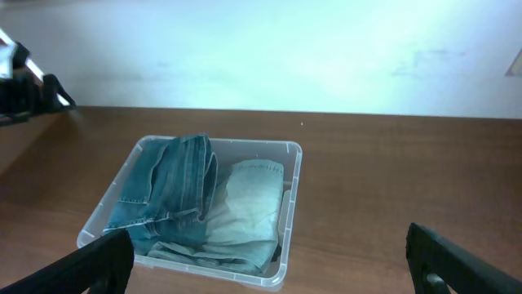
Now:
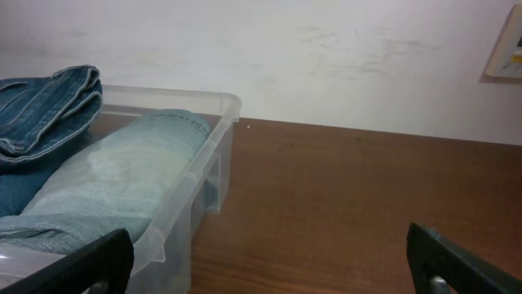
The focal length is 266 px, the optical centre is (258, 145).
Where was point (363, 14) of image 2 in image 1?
[394, 33]
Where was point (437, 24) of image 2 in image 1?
[465, 35]
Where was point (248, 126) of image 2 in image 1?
[301, 124]
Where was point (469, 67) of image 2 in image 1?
[495, 65]
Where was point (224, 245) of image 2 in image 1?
[300, 232]
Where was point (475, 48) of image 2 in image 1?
[502, 50]
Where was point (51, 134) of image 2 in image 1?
[205, 193]
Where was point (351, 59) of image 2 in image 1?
[384, 66]
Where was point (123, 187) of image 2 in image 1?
[252, 224]
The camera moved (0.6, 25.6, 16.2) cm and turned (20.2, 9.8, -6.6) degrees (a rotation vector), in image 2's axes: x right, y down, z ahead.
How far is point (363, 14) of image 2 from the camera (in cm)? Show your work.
Match in image 1: (394, 33)
Lens distortion: small
Without the rotation = (394, 33) rotated by (-20.2, -9.8, 6.6) degrees = (339, 148)
Shift in y = 148 - 14 = 134 px
Pixels from centre = 148 - 145 = 3 px
Depth = (focal length * move down - pixels from centre * move ahead) / shift = (266 * 25.6 - 3 * 16.2) / 134 = (6809.6 - 48.6) / 134 = 6761 / 134 = 50.5 cm
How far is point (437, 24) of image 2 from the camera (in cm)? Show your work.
Match in image 1: (465, 35)
Lens distortion: small
Without the rotation = (465, 35) rotated by (-20.2, -9.8, 6.6) degrees = (395, 158)
Shift in y = 158 - 24 = 134 px
Pixels from centre = 158 - 145 = 13 px
Depth = (focal length * move down - pixels from centre * move ahead) / shift = (266 * 25.6 - 13 * 16.2) / 134 = (6809.6 - 210.6) / 134 = 6599 / 134 = 49.2 cm
